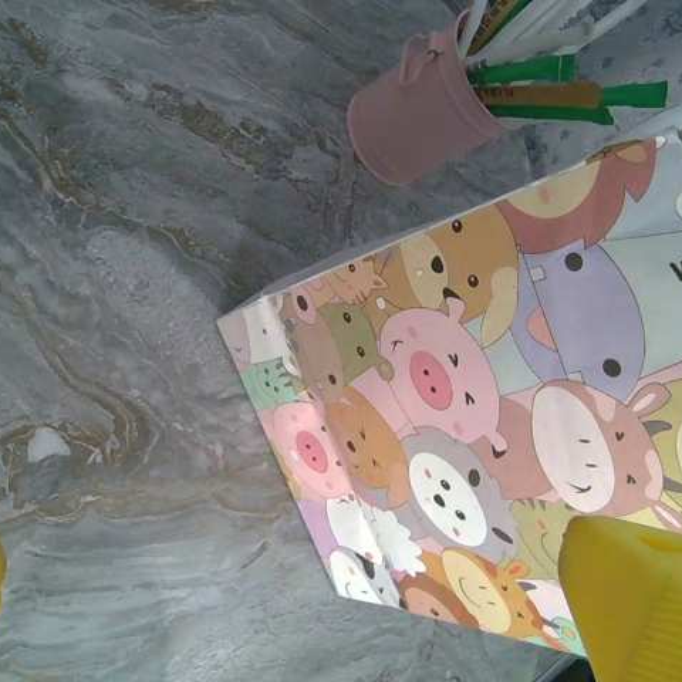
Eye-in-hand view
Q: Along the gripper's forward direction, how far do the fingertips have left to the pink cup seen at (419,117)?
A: Something like 39.3 centimeters.
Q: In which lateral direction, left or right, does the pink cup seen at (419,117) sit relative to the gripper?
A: Going by the photo, right.
